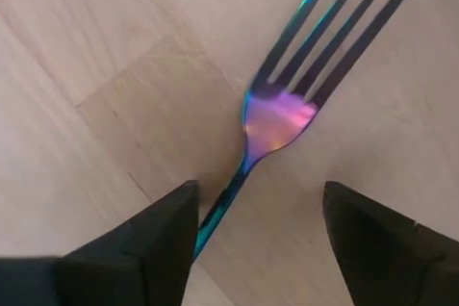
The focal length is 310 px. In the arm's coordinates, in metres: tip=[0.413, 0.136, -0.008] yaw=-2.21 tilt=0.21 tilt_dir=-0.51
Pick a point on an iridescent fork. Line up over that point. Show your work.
Iridescent fork: pixel (278, 116)
Spot straight below the gripper: (263, 197)
Error right in the image ≈ 0.004 m
Error up in the image ≈ 0.029 m
Image right, in the arm's axes = (cos(yaw), sin(yaw)) = (cos(-2.21), sin(-2.21)) = (-0.597, -0.803)
Image up, in the arm's axes = (-sin(yaw), cos(yaw)) = (0.803, -0.597)
Move = error right · image right + error up · image up = 0.004 · (-0.597, -0.803) + 0.029 · (0.803, -0.597) = (0.021, -0.021) m
New position = tip + move = (0.413, 0.136) + (0.021, -0.021) = (0.434, 0.115) m
Length of the move = √(0.021² + (-0.021)²) = 0.030 m
Lined up before the move (within 0.02 m)? 0.030 ≥ 0.02, so no
